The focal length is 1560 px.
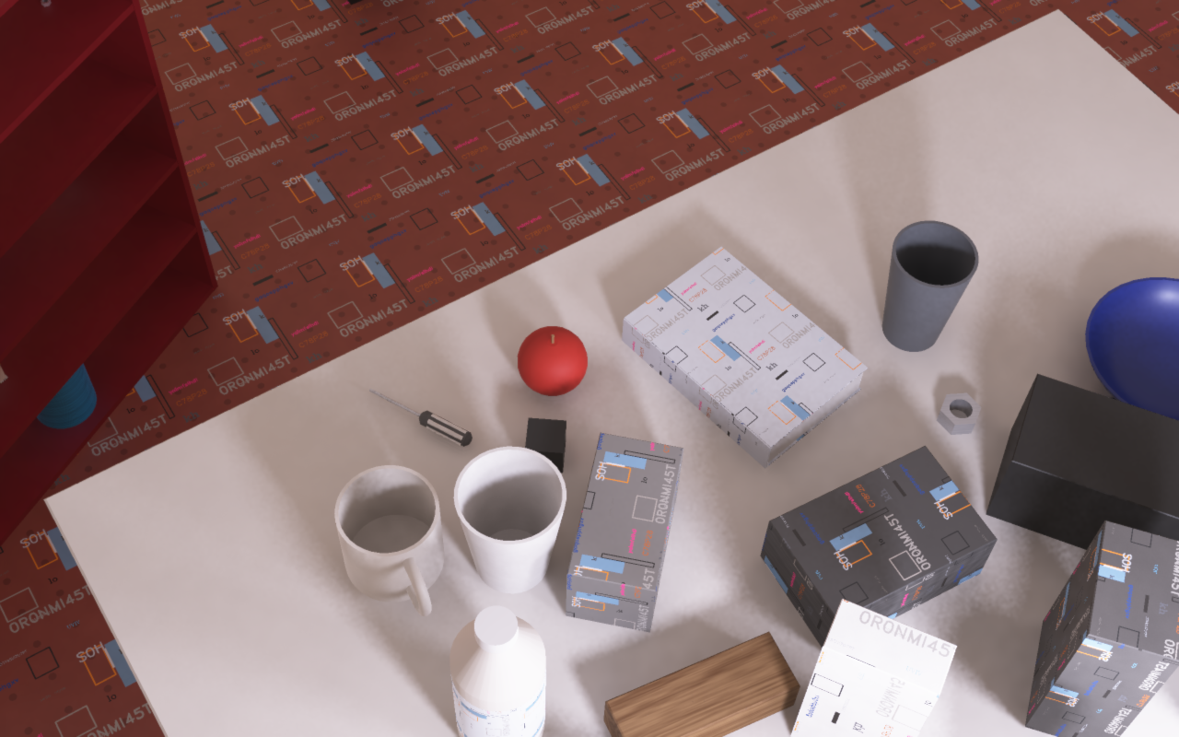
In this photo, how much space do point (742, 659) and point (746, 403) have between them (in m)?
0.241

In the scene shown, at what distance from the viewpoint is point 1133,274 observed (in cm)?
148.9

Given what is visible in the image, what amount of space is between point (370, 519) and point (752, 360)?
1.181 ft

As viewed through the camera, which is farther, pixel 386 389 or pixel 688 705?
pixel 386 389

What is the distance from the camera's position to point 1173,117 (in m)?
1.607

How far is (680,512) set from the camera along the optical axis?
1.330m

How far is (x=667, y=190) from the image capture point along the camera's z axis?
96.64 inches

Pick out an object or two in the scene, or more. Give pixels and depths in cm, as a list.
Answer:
- block (547, 439): 132.9 cm
- book (743, 356): 138.1 cm

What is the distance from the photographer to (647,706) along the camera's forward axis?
1.188m

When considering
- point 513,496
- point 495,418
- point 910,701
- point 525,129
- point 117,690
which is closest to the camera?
point 910,701

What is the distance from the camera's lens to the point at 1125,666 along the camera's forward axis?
3.630 feet

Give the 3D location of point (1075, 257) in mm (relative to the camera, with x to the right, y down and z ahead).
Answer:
(465, -106, 1499)

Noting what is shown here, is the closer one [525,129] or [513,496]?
[513,496]

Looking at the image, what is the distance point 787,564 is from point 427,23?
1636 millimetres

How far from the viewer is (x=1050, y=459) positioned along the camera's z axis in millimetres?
1265

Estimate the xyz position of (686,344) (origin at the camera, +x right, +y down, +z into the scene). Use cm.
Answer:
(8.6, -2.2, 138.7)

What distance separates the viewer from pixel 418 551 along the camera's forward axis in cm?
122.3

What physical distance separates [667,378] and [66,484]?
107.7 cm
